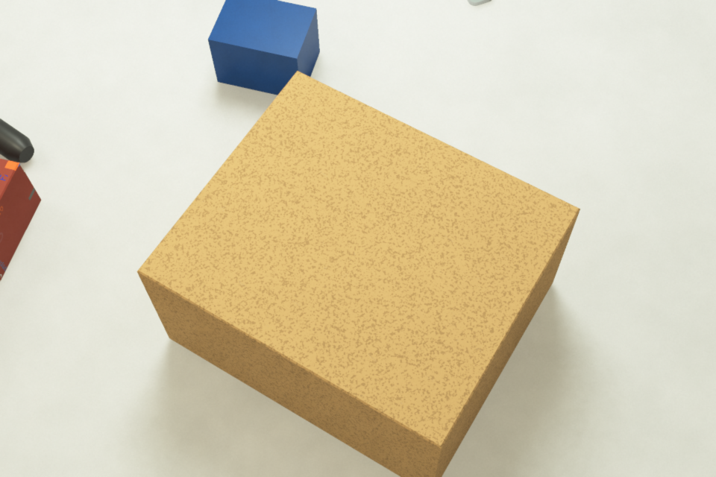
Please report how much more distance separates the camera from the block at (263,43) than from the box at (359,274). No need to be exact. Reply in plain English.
The block at (263,43) is 128 millimeters farther back.
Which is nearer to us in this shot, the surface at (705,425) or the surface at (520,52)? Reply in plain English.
The surface at (705,425) is in front.
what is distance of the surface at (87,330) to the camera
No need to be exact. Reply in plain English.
Its depth is about 562 millimeters.
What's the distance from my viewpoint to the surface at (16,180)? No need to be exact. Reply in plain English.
Looks like 568 millimeters.
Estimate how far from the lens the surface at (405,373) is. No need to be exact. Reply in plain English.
It's about 454 millimeters away.
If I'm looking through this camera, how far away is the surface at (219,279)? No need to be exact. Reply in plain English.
Looks like 479 millimeters.
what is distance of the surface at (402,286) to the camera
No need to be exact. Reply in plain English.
475 millimeters from the camera.
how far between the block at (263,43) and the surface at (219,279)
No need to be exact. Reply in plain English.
The distance is about 192 millimeters.
